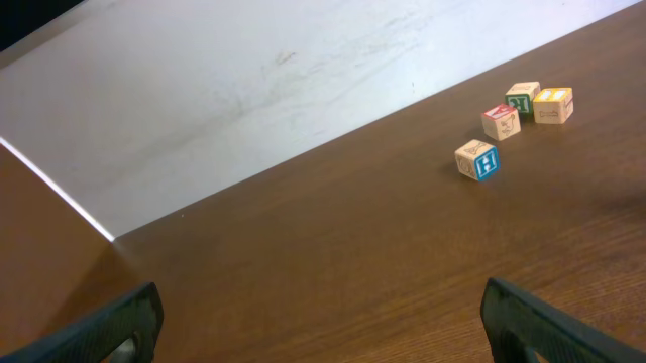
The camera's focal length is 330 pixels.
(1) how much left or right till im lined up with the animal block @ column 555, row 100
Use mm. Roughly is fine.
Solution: I'd say 260 millimeters right.
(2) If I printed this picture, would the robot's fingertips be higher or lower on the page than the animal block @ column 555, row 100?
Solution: The robot's fingertips are lower in the picture.
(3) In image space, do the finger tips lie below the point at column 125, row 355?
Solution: No.
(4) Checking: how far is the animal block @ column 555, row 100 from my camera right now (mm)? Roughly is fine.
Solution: The camera is 364 millimeters from the animal block @ column 555, row 100.
